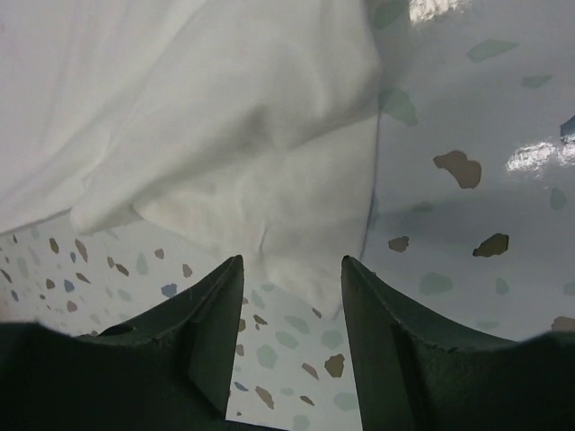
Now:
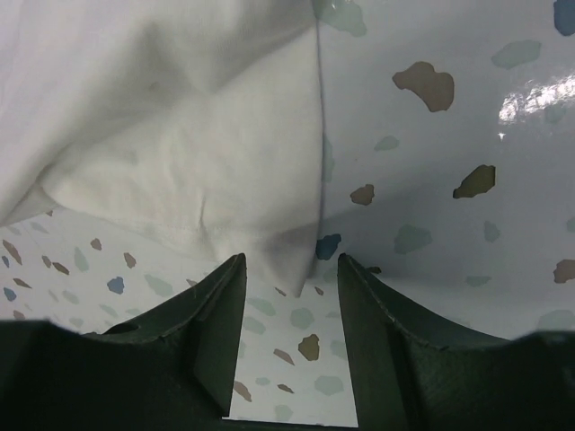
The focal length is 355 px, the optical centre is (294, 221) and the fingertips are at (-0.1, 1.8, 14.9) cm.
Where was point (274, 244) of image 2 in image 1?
[318, 272]
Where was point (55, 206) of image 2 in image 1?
[137, 220]
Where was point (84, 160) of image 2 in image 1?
[172, 188]
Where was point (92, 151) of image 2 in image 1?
[180, 183]
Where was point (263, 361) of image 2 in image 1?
[291, 373]
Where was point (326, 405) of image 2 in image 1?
[341, 419]
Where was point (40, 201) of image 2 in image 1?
[127, 215]
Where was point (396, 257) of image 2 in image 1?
[421, 296]
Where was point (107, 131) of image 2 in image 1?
[197, 170]
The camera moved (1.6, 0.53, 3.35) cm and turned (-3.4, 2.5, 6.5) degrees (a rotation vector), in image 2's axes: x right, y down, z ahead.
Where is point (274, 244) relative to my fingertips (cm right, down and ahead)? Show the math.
In image 1: (318, 272)
Lens distortion: small
With the camera's turn undone = (318, 272) rotated by (3.4, -2.5, -6.5) degrees = (307, 248)
Shift in x = 307 − 274 = 33 px
Pixels from centre = 307 − 294 = 13 px
Depth = (focal length × move right − pixels from centre × move ahead) / shift = (355 × 1.6 − 13 × 3.35) / 33 = (568 − 43.55) / 33 = 524.45 / 33 = 15.9 cm
Right of the camera = (x − centre x) × depth / focal length = (274 − 294) × 15.9 / 355 = -0.9 cm
Down from the camera = (y − centre y) × depth / focal length = (244 − 221) × 15.9 / 355 = 1.0 cm
From the fingertips = (right, down, depth) − fingertips = (-0.9, 1.0, 15.9) − (-0.1, 1.8, 14.9) = (-0.8, -0.8, 1.0) cm
Between the fingers? maybe
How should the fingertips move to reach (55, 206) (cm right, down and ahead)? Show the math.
In image 1: (137, 220)
Lens distortion: small
With the camera's turn undone = (137, 220) rotated by (3.4, -2.5, -6.5) degrees = (118, 218)
Shift in x = 118 − 55 = 63 px
Pixels from centre = 118 − 294 = -176 px
Depth = (focal length × move right − pixels from centre × move ahead) / shift = (355 × 1.6 − (-176) × 3.35) / 63 = (568 − (-589.6)) / 63 = 1157.6 / 63 = 18.4 cm
Right of the camera ≈ -12.6 cm
Down from the camera ≈ -0.8 cm
From the fingertips = (right, down, depth) − fingertips = (-12.6, -0.8, 18.4) − (-0.1, 1.8, 14.9) = (-12.5, -2.6, 3.5) cm
Between the fingers? no
